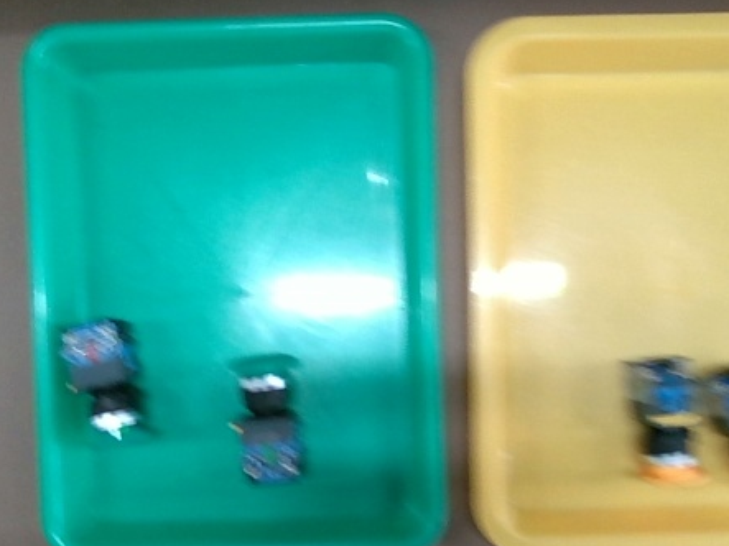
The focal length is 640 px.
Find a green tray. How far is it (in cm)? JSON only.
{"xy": [231, 173], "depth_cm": 41.3}
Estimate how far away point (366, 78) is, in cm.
41.2
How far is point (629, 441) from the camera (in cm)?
42.0
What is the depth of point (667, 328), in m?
0.417
